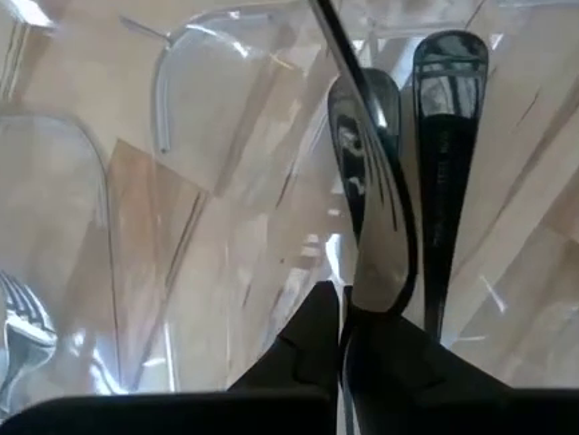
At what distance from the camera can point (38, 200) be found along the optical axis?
166 millimetres

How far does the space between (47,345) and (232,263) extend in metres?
0.09

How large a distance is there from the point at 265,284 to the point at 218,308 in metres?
0.02

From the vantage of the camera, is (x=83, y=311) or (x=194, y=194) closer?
(x=194, y=194)

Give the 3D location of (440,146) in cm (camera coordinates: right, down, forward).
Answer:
(4.2, -1.9, 11.7)

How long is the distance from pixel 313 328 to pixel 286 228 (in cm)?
6.7

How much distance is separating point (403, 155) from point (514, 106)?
0.110 feet

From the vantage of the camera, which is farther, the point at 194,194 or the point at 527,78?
the point at 194,194

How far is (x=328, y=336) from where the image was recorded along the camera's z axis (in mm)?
75

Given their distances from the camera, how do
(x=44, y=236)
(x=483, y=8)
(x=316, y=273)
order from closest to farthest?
1. (x=483, y=8)
2. (x=316, y=273)
3. (x=44, y=236)

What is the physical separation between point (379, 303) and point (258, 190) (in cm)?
6.5

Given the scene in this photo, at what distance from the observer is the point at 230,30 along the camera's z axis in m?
0.14

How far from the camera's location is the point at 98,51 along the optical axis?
0.15 meters

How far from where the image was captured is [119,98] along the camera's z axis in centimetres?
14.9

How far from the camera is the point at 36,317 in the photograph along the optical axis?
177 millimetres

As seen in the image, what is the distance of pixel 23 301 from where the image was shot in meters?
0.18

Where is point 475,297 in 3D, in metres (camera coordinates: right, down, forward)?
(0.057, 0.025, 0.130)

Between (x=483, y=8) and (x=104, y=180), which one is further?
(x=104, y=180)

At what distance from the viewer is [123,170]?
0.504 feet

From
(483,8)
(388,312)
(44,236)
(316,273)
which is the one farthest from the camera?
(44,236)

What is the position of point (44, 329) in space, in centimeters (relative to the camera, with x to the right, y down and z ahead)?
(-9.8, 4.5, 17.7)

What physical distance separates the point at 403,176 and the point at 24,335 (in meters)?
0.16

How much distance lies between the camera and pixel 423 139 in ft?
0.39
